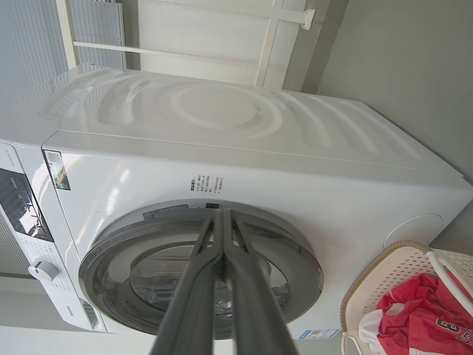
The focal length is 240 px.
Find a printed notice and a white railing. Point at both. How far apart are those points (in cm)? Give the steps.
Printed notice: at (206, 184), depth ≈ 37.6 cm
White railing: at (282, 16), depth ≈ 106.5 cm
Offset across the image ≈ 86.9 cm
Depth offset = 106.5 − 37.6 = 68.9 cm
Straight-line distance = √(offset across the image² + depth offset²) = √(86.9² + 68.9²) = 110.9 cm
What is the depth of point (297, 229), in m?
0.436
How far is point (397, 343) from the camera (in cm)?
44.1
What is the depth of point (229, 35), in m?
1.136
